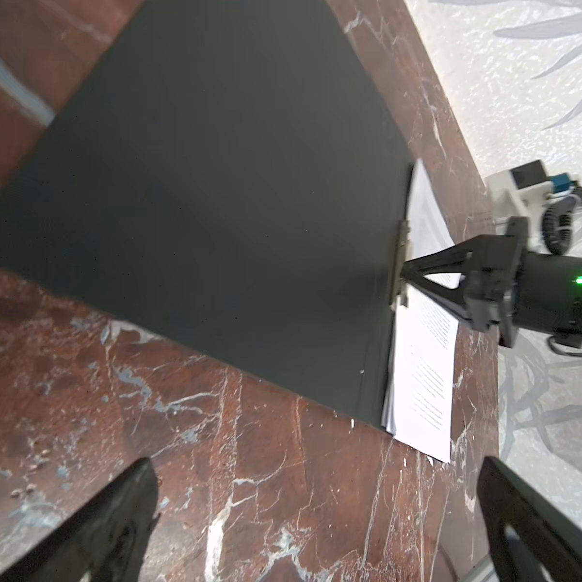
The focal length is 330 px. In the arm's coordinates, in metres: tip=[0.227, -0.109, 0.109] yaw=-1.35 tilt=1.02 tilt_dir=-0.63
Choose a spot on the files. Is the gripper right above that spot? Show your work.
Files: at (426, 383)
Where the gripper would land: (152, 424)
Gap right in the image ≈ 0.335 m
Gap up in the image ≈ -0.017 m (measured parallel to the ground, though from here the point appears above the landing spot)
Image right, in the arm's axes = (cos(yaw), sin(yaw)) = (cos(-1.35), sin(-1.35)) = (0.219, -0.976)
Image up, in the arm's axes = (-sin(yaw), cos(yaw)) = (0.976, 0.219)
Move = gap right · image right + gap up · image up = 0.335 · (0.219, -0.976) + (-0.017) · (0.976, 0.219) = (0.057, -0.331) m
Target = tip + move = (0.227, -0.109) + (0.057, -0.331) = (0.284, -0.440) m
Length of the move = √(0.057² + (-0.331)²) = 0.336 m
Lined up (within 0.02 m)? 0.336 ≥ 0.02, so no
